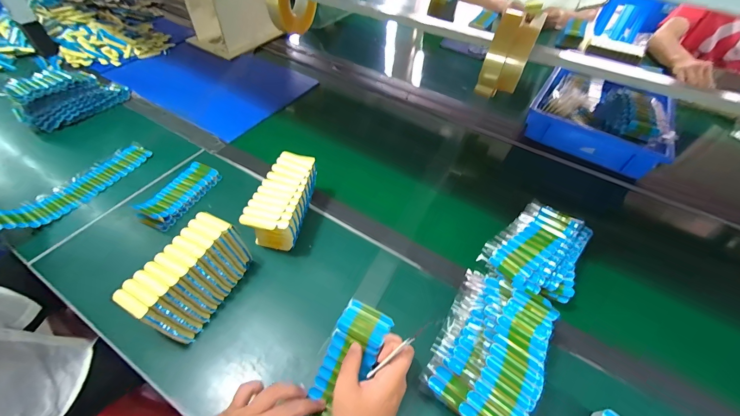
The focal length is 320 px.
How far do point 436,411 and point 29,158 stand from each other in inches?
39.33

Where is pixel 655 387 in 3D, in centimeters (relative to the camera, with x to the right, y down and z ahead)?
(44.4, 27.8, 50.0)

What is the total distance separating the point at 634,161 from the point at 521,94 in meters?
0.522

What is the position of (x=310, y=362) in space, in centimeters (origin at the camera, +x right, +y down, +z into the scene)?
(-8.4, 21.7, 45.2)

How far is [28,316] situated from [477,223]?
99.2 cm

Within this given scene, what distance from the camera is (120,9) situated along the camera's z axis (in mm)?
1101

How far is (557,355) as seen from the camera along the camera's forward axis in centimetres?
47.9

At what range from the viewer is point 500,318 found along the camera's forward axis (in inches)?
16.59

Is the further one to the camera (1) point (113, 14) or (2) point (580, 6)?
(2) point (580, 6)

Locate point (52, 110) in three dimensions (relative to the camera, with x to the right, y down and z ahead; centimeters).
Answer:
(-70.8, -21.6, 71.6)

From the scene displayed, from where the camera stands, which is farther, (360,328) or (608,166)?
(608,166)

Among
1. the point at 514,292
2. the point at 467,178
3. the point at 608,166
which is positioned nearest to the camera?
the point at 514,292

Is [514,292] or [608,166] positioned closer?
[514,292]

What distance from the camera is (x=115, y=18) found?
39.72 inches

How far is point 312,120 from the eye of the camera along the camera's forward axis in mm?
1047

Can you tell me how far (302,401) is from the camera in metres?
0.390

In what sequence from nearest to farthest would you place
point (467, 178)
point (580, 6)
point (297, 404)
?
point (297, 404) → point (467, 178) → point (580, 6)

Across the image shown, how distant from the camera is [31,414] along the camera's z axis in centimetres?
53.6

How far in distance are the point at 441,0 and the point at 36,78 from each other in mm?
1189

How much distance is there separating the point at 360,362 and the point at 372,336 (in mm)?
37

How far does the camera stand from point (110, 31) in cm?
97.9

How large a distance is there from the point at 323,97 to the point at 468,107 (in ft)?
1.766

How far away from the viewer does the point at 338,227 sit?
58.1 centimetres
